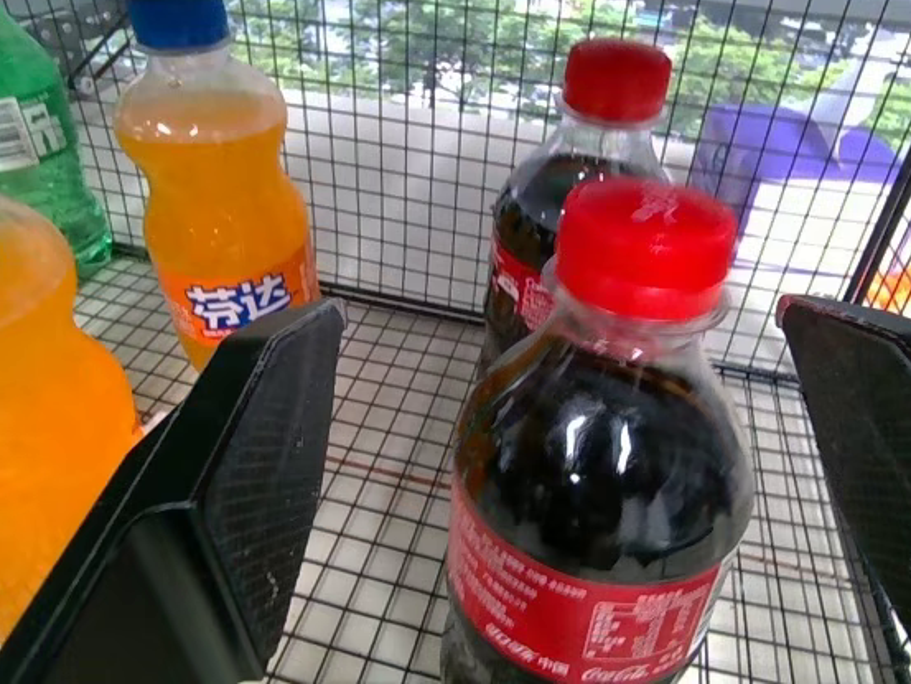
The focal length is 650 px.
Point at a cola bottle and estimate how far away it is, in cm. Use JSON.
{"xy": [603, 473], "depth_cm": 11.0}
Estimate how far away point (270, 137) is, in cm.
22.2
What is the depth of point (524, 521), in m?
0.116
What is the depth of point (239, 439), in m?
0.065
